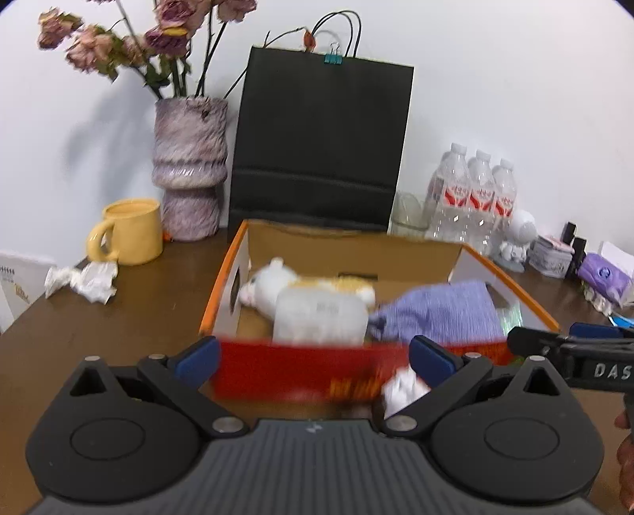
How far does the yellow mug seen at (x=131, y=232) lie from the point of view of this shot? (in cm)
36.0
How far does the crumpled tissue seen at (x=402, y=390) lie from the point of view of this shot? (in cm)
19.4
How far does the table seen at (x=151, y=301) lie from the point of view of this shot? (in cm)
31.3
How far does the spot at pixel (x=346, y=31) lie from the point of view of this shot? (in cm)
42.4
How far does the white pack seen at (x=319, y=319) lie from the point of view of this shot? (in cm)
19.6
